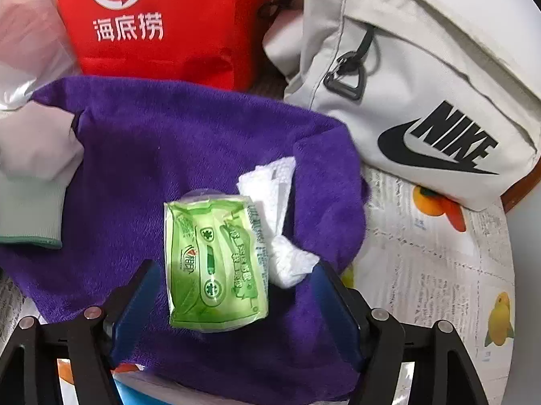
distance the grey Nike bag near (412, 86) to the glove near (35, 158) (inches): 12
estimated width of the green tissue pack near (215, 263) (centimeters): 5
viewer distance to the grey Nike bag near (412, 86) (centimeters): 14
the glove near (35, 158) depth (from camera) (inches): 6
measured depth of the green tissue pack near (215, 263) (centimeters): 12
